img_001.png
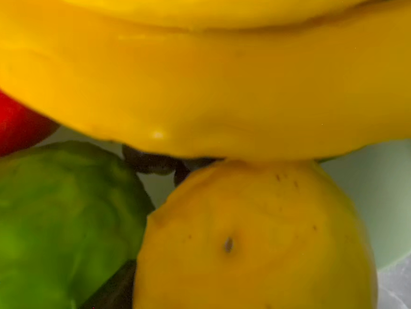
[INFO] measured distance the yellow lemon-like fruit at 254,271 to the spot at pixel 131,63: 0.052 m
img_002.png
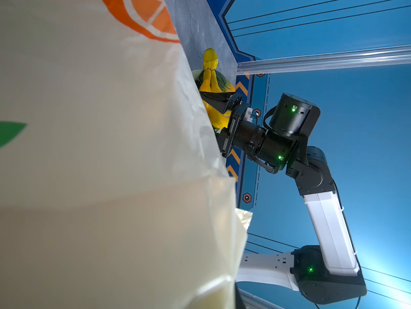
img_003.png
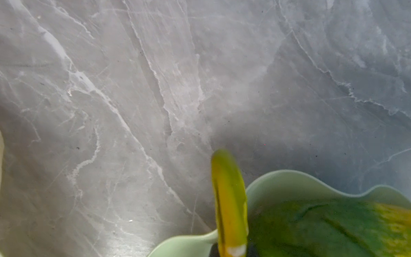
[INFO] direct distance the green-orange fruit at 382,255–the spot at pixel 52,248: 0.216 m
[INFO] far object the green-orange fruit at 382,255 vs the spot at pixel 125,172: the spot at pixel 125,172
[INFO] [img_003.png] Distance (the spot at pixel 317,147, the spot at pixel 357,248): 0.100 m
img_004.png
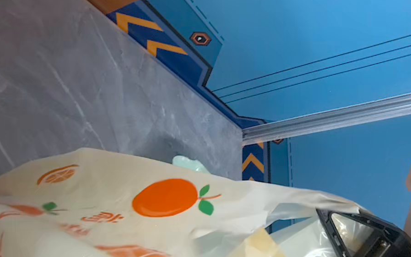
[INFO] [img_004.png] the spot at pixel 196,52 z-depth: 0.725 m
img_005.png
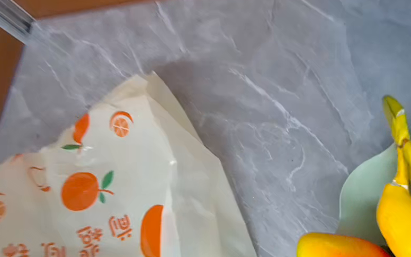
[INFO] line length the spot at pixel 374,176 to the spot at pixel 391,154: 0.025 m
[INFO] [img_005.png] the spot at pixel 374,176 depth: 0.314 m
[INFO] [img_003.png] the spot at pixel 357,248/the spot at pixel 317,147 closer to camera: the spot at pixel 357,248
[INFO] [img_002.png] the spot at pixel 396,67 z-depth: 0.601 m
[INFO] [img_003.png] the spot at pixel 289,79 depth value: 0.176 m
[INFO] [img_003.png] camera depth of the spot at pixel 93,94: 0.180 m
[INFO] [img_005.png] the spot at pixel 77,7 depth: 0.725 m
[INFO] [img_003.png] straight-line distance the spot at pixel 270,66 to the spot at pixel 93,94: 0.132 m
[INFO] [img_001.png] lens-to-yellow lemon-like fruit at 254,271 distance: 0.076 m
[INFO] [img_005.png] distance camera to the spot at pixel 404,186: 0.265 m
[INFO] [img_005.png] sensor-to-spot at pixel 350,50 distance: 0.431 m
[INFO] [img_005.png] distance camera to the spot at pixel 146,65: 0.574 m
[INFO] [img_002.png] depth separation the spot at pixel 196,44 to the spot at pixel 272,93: 0.344 m
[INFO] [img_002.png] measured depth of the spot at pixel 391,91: 0.607 m
